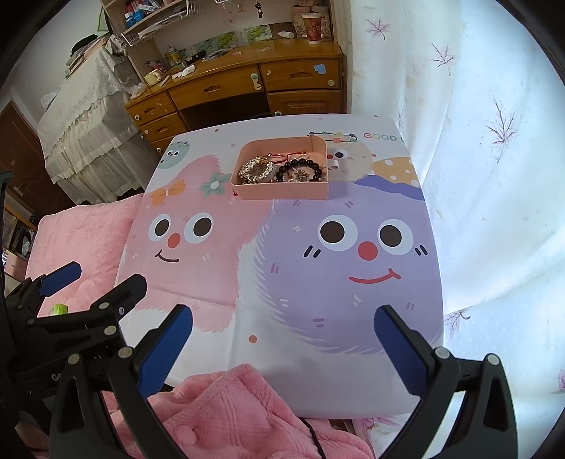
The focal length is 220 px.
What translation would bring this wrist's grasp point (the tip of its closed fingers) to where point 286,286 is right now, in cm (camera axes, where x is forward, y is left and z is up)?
(19.8, -0.3, -3.0)

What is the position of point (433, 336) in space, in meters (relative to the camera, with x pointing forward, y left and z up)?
(0.252, -0.232, -0.143)

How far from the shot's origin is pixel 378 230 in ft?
1.11

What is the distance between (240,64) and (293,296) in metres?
0.92

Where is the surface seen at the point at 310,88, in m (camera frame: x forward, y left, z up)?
(0.763, -0.120, 0.677)

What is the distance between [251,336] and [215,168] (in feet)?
1.22

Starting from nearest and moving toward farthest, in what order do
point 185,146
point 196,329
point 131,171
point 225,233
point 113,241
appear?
point 196,329 → point 225,233 → point 185,146 → point 113,241 → point 131,171

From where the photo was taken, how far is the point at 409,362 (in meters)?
0.07

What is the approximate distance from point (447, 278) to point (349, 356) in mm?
195

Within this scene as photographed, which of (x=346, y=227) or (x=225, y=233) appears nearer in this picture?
(x=346, y=227)

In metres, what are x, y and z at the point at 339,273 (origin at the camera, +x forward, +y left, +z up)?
(0.322, -0.085, -0.045)

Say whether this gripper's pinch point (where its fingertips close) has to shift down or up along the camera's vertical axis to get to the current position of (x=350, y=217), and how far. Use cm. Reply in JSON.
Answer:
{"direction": "up", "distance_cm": 8.1}

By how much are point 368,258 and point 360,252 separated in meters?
0.02

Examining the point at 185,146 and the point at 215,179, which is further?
the point at 185,146

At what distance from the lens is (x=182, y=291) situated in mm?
352

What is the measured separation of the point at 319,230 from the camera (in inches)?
14.04

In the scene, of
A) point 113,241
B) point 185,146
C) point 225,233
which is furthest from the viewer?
point 113,241

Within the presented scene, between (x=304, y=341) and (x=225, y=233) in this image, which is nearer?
(x=304, y=341)

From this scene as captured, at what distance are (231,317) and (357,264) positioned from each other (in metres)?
0.21

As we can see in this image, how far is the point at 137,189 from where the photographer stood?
4.549 feet

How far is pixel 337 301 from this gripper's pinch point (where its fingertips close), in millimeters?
198

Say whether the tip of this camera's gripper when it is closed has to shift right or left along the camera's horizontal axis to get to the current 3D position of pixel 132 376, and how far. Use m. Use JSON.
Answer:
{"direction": "left", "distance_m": 0.054}

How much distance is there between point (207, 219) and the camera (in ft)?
1.33

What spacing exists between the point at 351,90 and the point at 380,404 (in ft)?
2.43

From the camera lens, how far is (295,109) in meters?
0.88

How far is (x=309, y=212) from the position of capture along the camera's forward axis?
1.230 feet

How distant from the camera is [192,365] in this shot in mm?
295
